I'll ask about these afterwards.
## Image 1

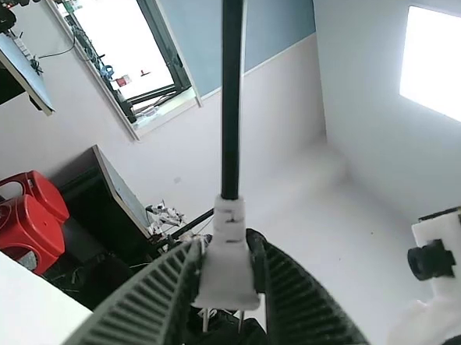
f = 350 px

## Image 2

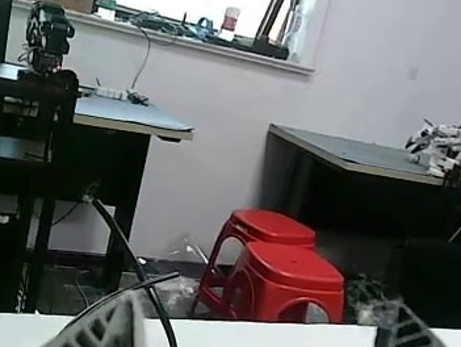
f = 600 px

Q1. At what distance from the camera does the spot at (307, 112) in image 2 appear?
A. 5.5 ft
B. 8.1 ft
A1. A.

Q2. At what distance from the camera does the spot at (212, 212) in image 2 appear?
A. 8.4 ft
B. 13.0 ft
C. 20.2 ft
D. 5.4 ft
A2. D.

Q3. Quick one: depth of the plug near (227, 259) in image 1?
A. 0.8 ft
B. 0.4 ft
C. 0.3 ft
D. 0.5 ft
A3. B.

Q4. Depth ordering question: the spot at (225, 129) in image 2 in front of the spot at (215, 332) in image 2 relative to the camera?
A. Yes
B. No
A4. B.

